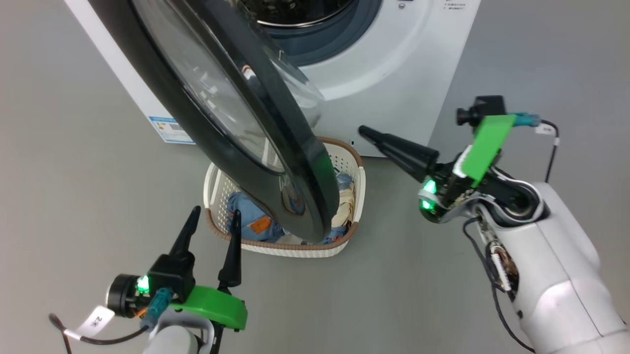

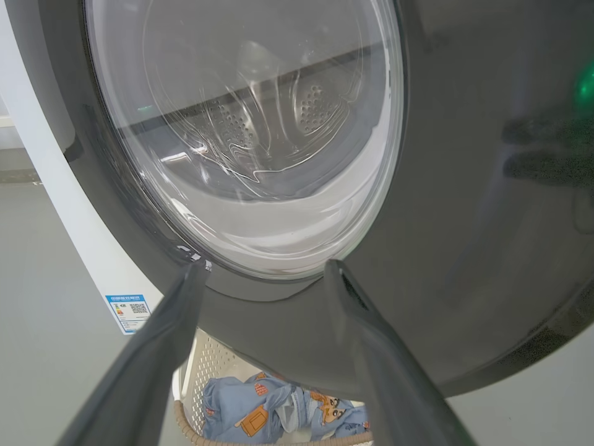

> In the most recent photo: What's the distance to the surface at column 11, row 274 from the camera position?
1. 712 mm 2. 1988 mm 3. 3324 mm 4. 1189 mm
1
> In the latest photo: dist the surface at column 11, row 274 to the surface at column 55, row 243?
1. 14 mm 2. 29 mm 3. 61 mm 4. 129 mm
4
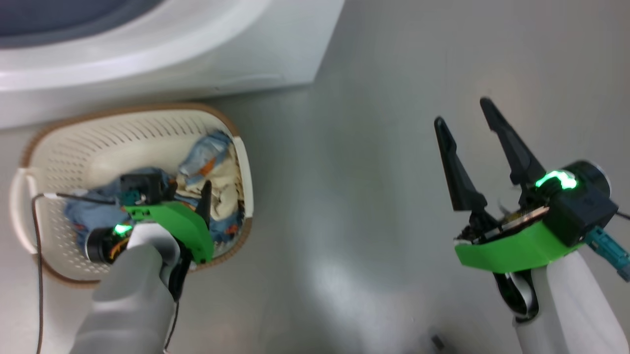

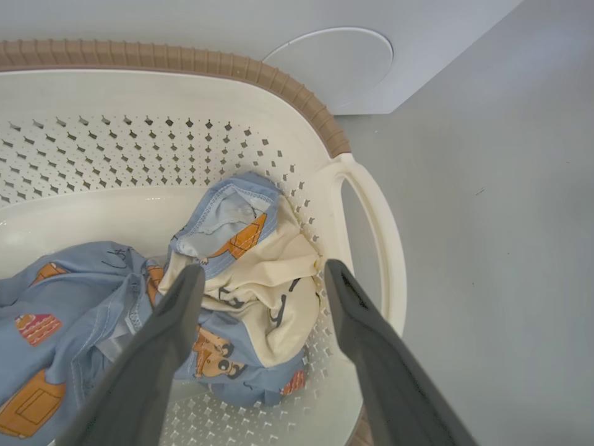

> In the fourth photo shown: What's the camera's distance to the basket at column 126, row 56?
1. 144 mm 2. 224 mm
1
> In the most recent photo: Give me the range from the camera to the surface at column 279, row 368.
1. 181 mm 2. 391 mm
1
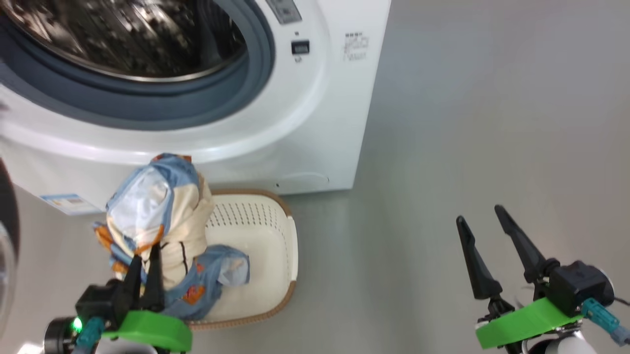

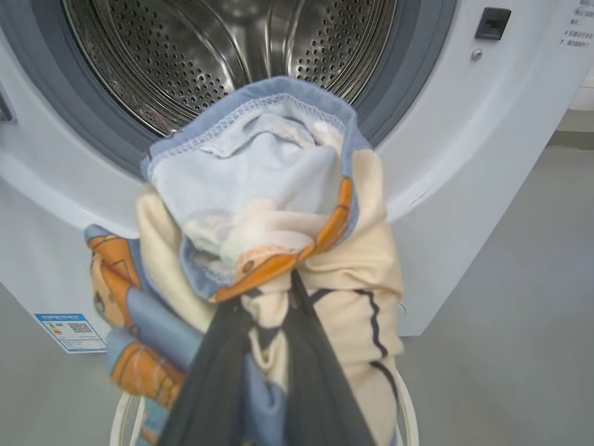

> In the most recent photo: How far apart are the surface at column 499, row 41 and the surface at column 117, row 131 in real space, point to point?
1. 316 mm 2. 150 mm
1
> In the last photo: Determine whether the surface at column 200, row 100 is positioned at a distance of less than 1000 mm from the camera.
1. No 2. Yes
2
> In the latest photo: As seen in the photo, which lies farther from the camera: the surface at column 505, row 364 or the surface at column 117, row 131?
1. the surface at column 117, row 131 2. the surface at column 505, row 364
2
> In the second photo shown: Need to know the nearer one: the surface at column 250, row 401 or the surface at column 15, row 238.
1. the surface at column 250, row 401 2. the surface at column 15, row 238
1
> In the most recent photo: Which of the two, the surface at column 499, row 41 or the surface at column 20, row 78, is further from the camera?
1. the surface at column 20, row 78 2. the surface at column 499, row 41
2
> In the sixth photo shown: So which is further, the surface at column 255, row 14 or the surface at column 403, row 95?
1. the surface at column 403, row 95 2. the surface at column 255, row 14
2
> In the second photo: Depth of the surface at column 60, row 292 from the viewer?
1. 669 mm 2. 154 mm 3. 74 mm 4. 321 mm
1
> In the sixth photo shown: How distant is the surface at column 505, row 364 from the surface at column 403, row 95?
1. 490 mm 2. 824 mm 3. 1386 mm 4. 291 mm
1
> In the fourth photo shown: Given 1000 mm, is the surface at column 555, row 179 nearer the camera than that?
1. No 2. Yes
2
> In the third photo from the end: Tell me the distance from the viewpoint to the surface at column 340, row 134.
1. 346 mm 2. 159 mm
2
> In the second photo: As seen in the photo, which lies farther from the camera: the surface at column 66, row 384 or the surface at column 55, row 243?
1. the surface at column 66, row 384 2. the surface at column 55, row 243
2
